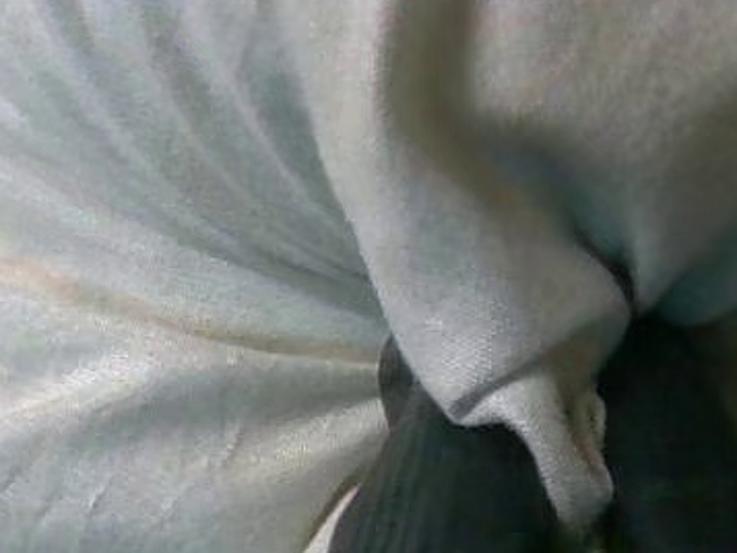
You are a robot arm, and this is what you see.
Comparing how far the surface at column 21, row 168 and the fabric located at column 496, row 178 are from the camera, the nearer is the fabric located at column 496, row 178.
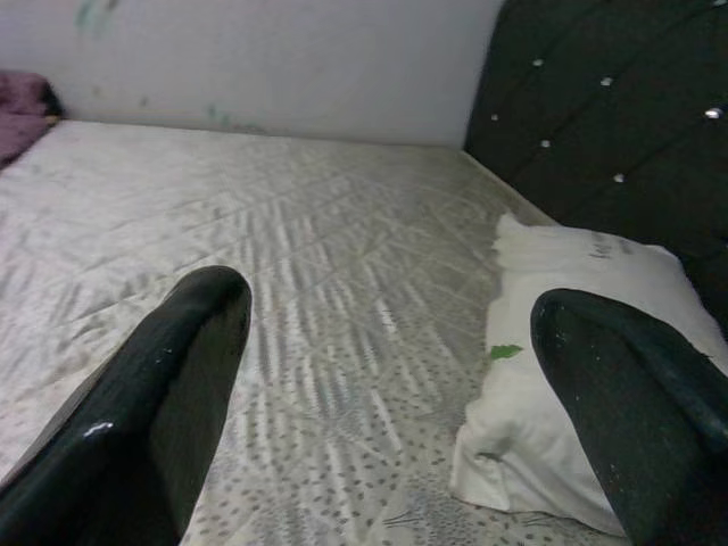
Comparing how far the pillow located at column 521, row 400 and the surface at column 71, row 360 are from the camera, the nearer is the pillow located at column 521, row 400.
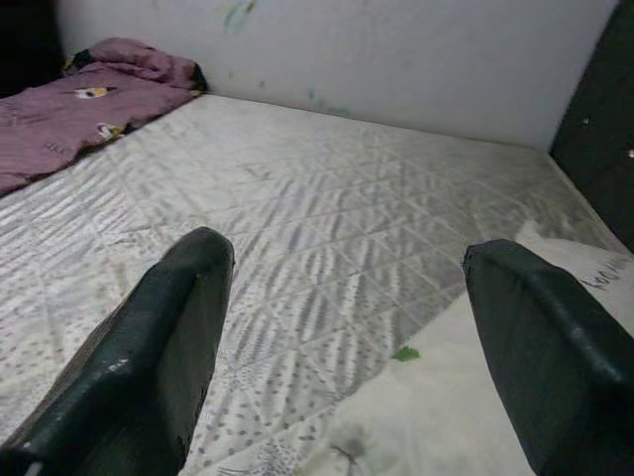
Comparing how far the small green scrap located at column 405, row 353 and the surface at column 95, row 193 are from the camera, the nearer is the small green scrap located at column 405, row 353.
